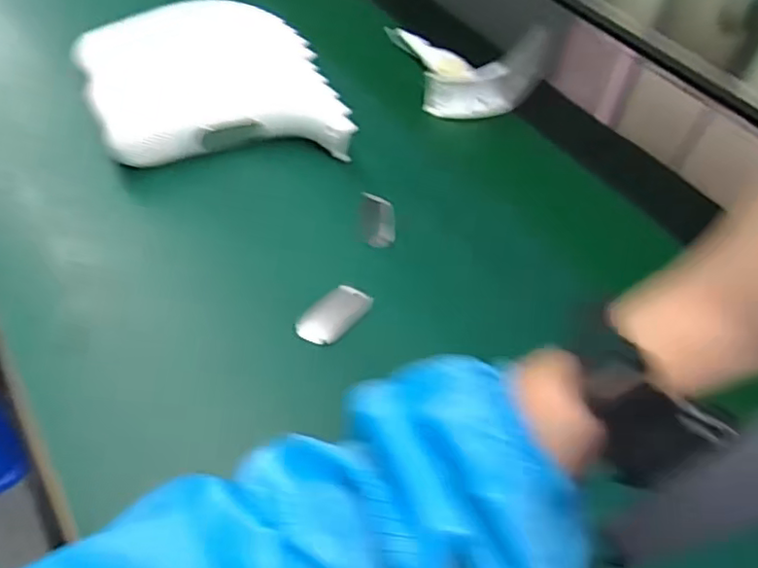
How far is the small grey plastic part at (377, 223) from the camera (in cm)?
51.8
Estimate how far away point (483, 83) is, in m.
0.662
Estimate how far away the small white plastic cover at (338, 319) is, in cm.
44.7
